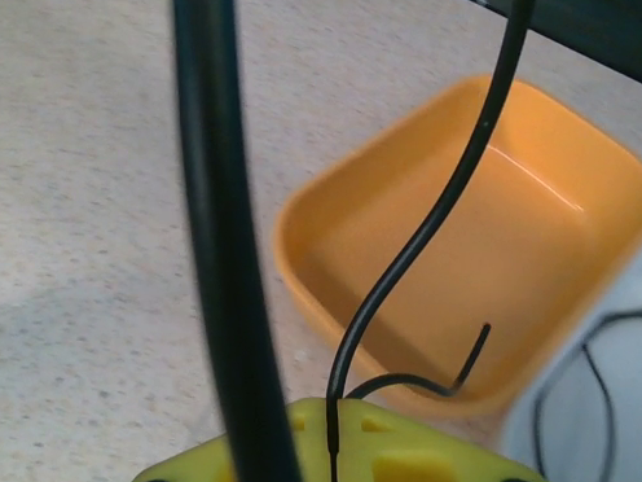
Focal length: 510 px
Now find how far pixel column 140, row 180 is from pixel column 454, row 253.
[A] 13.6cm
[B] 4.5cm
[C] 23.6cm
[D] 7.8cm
[C]

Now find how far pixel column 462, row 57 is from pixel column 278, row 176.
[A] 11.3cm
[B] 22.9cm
[B]

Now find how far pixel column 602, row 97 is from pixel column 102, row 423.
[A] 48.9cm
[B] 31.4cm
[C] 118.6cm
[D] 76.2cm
[A]

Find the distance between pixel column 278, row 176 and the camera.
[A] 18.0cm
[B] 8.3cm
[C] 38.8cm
[C]

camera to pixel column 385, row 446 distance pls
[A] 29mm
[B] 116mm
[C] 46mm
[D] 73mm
[D]

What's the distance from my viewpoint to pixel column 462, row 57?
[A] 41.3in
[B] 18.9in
[B]

